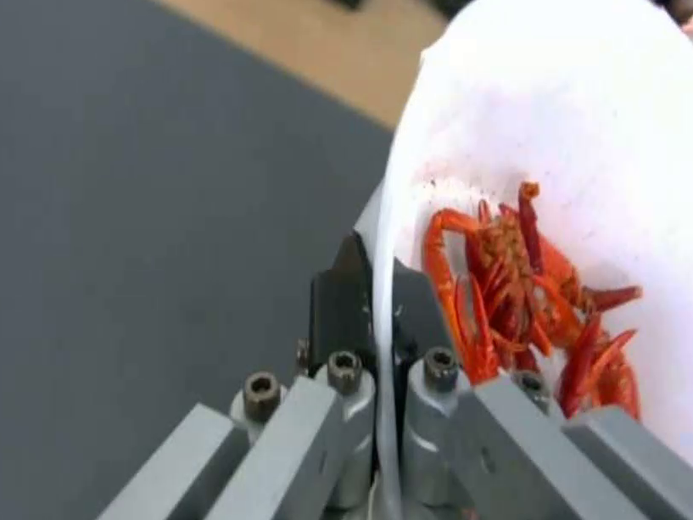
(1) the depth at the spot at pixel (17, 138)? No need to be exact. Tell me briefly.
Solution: About 28 centimetres.
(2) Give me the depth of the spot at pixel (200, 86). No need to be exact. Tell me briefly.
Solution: Roughly 40 centimetres.
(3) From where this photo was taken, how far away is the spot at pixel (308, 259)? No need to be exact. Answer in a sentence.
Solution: It's 40 centimetres away.
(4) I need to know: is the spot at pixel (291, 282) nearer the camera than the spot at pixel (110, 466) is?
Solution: No
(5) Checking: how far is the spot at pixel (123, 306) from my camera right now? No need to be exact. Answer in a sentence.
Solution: The camera is 28 centimetres from the spot at pixel (123, 306).
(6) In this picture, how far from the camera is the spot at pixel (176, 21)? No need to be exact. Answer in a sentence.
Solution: It's roughly 41 centimetres from the lens.
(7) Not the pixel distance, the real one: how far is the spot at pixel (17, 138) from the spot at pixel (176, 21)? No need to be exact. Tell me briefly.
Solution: Somewhere around 19 centimetres.
